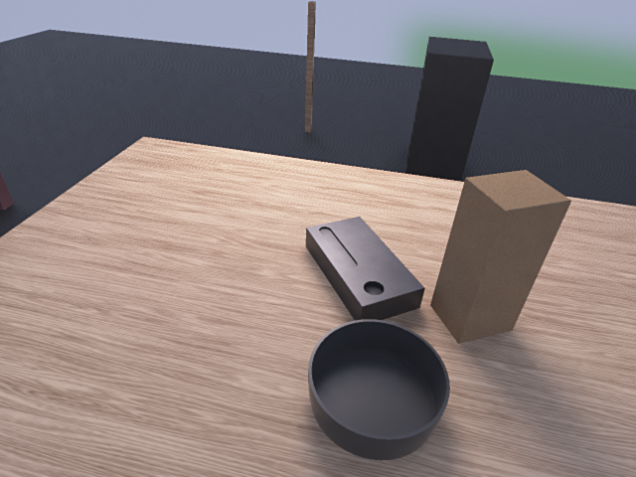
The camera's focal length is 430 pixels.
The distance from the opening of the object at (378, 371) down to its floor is 41 millimetres.
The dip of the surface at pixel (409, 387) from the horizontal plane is 0°.
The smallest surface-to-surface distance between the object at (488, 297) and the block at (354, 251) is 15 millimetres.
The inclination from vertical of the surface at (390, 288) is 90°.
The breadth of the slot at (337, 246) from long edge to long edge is 19 millimetres.
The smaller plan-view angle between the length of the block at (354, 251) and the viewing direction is 25°.
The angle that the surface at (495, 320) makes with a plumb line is 0°.
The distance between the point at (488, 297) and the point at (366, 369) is 162 millimetres.
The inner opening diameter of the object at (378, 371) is 137 millimetres.
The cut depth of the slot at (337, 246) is 4 millimetres.
